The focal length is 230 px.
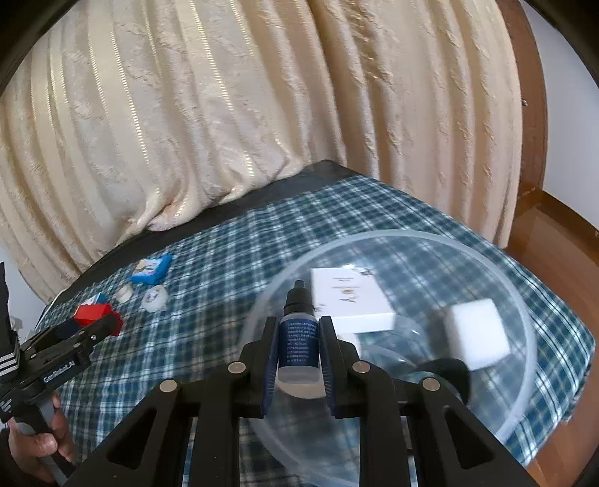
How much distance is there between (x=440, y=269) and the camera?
0.21m

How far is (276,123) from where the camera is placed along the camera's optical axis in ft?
1.60

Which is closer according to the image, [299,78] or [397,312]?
[397,312]

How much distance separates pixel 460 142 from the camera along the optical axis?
63.2cm

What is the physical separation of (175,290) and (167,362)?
0.12 meters

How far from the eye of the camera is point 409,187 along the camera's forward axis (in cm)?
73.2

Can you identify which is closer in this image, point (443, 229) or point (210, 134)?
point (443, 229)

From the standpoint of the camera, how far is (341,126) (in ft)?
1.72

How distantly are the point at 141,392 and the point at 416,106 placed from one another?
3.049 ft

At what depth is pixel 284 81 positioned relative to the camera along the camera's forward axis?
15.64 inches

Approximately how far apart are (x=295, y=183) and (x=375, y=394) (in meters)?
0.48

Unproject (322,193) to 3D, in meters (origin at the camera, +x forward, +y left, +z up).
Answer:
(0.417, -0.040, 0.130)

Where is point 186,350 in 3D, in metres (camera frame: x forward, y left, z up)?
(0.209, 0.120, -0.091)

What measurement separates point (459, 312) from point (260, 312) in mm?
159

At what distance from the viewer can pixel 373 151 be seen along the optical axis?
530 millimetres

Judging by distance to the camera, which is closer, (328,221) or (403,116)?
(328,221)

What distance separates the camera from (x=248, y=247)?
1.082 feet

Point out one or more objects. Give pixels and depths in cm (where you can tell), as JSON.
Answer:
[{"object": "flat white box", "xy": [350, 300], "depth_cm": 16.8}, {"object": "white cube", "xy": [477, 333], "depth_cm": 12.3}, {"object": "small dropper bottle", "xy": [298, 337], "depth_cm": 10.6}, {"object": "clear plastic bowl", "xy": [532, 337]}]
